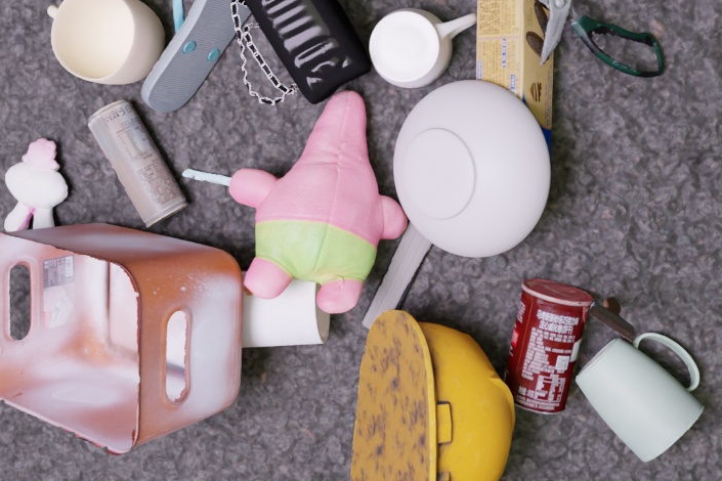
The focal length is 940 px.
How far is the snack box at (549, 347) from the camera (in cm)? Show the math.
Edge pixels: (558, 282), (528, 410)
Physical span ≈ 13.5 cm
Apparent span = √((558 − 528)² + (410 − 282)²) = 131 px
Depth = focal length × physical span ÷ apparent span = 940 × 13.5 ÷ 131 = 96.9 cm
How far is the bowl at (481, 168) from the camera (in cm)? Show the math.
Edge pixels: (471, 79), (471, 257)
Physical span ≈ 17.4 cm
Apparent span = 257 − 79 = 178 px
Depth = focal length × physical span ÷ apparent span = 940 × 17.4 ÷ 178 = 91.9 cm
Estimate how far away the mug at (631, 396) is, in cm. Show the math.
Edge pixels: (606, 344), (686, 432)
Physical span ≈ 12.0 cm
Apparent span = √((686 − 606)² + (432 − 344)²) = 119 px
Depth = focal length × physical span ÷ apparent span = 940 × 12.0 ÷ 119 = 94.8 cm
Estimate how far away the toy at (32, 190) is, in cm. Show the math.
Edge pixels: (39, 138), (39, 228)
Physical span ≈ 10.3 cm
Apparent span = 228 − 138 = 90 px
Depth = focal length × physical span ÷ apparent span = 940 × 10.3 ÷ 90 = 107.6 cm
